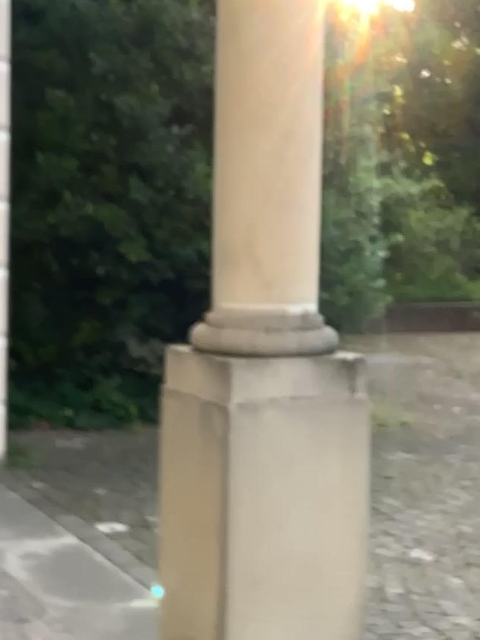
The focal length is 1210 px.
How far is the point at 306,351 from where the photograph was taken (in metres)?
3.05

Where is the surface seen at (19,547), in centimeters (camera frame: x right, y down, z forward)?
(-83, 86, 465)

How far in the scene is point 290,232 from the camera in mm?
3066

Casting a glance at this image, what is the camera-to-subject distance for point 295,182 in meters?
3.05

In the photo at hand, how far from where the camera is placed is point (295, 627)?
310 cm

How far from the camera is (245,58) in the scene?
3002mm

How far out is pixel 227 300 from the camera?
310 cm

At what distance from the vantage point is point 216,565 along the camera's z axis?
9.88ft

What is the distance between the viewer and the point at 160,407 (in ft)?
10.4

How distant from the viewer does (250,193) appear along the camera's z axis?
303cm
